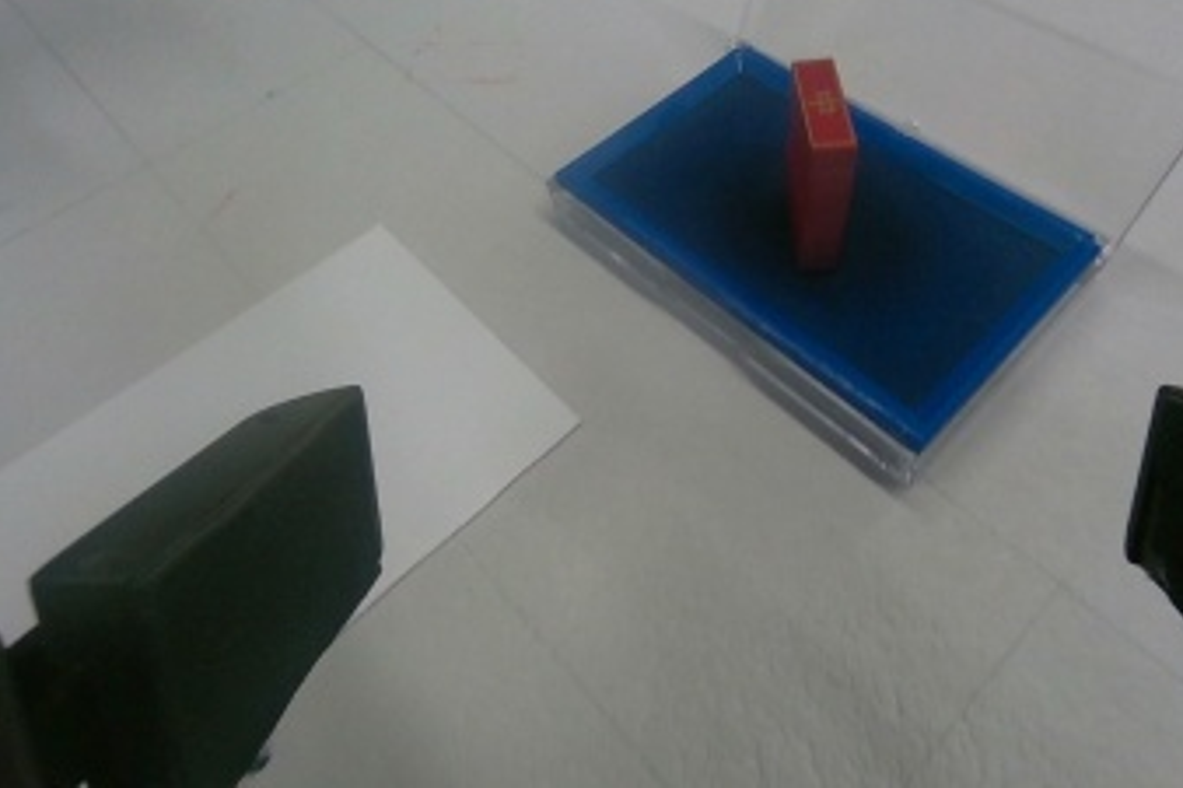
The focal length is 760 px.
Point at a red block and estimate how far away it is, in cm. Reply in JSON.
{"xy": [824, 141], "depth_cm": 16.9}
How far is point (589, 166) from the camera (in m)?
0.229
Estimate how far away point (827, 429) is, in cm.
19.4
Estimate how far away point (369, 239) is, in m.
0.241
